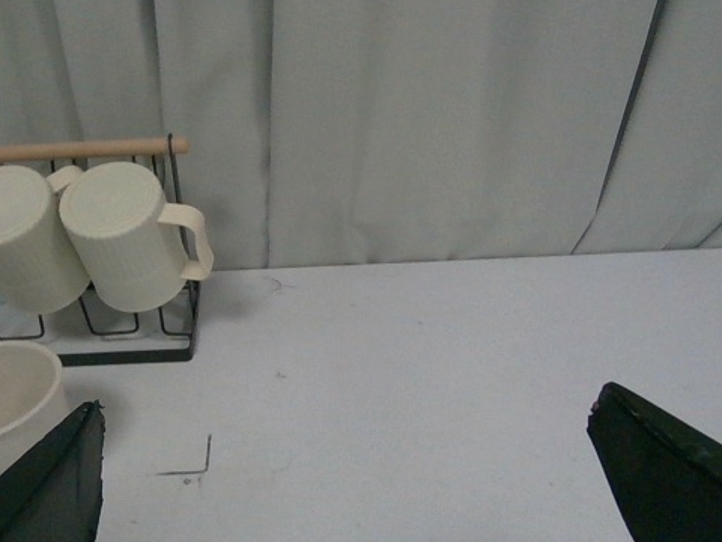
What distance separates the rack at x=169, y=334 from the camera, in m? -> 0.531 m.
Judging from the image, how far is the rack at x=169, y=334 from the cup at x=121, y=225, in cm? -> 14.6 cm.
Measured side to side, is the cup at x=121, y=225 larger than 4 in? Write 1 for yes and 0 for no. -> 0
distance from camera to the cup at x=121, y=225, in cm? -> 41.5 cm.
